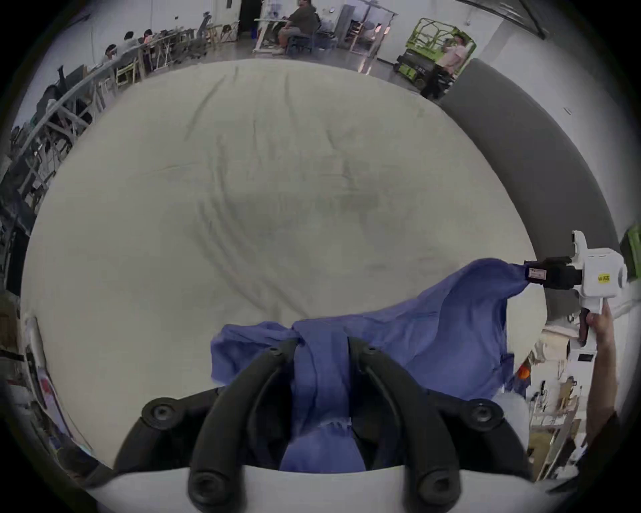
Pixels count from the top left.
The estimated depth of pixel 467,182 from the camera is forty-eight centimetres.
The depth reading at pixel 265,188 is twenty-eight centimetres.
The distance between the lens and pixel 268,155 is thirty-one centimetres.
